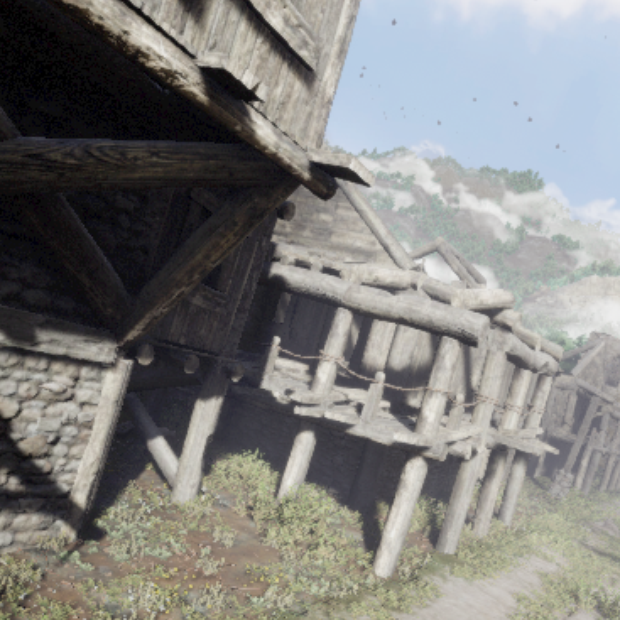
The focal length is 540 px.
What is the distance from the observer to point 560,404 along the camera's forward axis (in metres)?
29.1

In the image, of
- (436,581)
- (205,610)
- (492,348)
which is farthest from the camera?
(492,348)

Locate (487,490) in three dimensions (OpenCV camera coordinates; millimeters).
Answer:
(4407, 4488, 12480)

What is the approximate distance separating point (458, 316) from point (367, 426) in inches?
102

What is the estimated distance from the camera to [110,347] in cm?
729

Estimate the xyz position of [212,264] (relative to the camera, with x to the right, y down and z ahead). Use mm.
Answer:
(-1124, -487, 6797)

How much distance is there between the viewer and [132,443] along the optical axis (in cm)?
1193

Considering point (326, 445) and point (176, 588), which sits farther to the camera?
point (326, 445)

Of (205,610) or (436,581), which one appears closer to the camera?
(205,610)

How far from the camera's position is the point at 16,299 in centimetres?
643

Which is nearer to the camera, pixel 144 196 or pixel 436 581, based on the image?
pixel 144 196

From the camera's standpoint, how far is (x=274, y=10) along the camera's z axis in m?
5.38

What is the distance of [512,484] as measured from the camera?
1432cm

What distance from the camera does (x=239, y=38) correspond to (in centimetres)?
526

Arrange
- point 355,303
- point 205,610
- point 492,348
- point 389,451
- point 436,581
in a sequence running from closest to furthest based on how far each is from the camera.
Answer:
point 205,610 → point 436,581 → point 355,303 → point 492,348 → point 389,451

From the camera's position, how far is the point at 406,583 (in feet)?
27.3

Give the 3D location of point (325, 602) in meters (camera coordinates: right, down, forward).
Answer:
(0.22, 4.35, 7.49)

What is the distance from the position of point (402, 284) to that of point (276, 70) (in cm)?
730

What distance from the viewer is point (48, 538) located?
7158mm

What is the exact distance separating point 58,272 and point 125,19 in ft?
10.8

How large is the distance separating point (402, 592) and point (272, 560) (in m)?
2.18

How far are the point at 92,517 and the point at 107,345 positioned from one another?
2966 mm

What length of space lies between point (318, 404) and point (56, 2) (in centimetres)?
755
